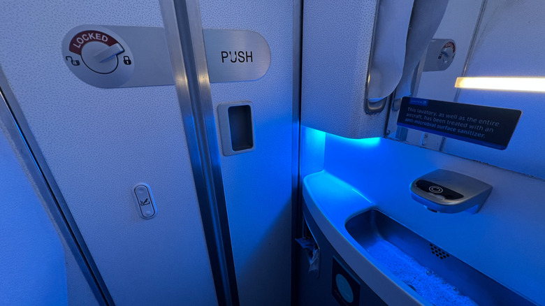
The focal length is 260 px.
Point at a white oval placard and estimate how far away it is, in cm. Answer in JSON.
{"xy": [235, 55], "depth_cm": 36.8}
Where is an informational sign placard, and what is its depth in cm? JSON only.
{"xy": [460, 120], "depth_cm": 29.1}
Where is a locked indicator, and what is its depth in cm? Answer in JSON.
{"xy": [98, 56], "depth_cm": 30.5}
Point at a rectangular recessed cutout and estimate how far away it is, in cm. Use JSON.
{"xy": [236, 127], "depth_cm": 42.4}
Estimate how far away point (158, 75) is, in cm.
34.1
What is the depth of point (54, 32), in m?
0.290
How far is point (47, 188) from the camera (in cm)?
33.4
